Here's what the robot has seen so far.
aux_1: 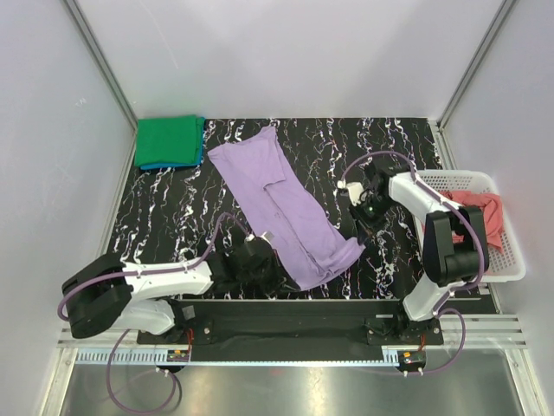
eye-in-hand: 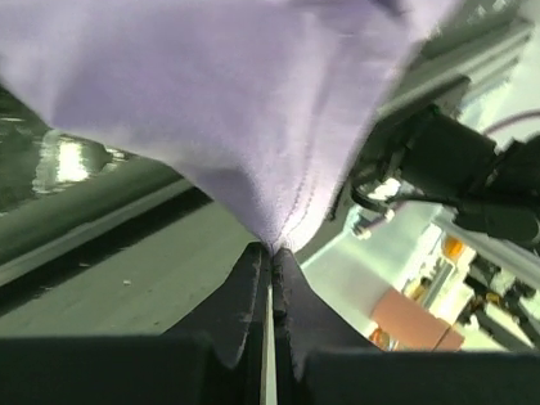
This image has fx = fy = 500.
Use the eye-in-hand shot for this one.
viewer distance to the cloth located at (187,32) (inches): 6.1
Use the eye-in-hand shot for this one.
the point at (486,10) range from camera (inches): 16.3
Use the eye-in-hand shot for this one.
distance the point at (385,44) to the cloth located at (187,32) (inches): 3.7
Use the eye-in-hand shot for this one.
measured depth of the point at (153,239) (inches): 8.7
